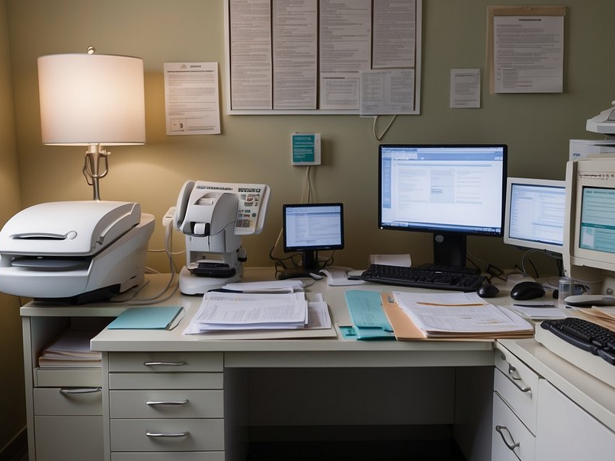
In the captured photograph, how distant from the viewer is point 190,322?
2045 millimetres

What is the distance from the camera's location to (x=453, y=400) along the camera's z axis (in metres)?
2.77

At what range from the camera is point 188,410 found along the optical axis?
6.61 ft

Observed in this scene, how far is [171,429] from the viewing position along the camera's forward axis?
6.62ft

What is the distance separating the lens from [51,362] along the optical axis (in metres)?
2.19

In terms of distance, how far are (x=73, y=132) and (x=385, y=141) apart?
118cm

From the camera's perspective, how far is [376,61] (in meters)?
2.78

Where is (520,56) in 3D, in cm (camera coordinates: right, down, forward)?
(84, -68, 277)

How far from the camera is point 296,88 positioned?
279 cm

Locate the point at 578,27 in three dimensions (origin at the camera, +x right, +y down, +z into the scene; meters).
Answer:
(1.07, -0.80, 2.79)

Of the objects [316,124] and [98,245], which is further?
[316,124]

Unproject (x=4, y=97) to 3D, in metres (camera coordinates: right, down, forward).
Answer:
(-1.17, -0.51, 2.71)

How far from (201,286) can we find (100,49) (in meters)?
1.09

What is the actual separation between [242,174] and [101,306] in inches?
34.1

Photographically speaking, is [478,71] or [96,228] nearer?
[96,228]

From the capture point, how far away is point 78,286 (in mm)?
2091

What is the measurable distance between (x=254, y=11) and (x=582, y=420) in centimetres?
198

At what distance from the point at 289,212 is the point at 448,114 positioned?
30.0 inches

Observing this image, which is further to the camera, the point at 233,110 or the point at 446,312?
the point at 233,110

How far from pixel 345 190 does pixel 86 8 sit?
4.07 feet

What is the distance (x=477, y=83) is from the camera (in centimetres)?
279
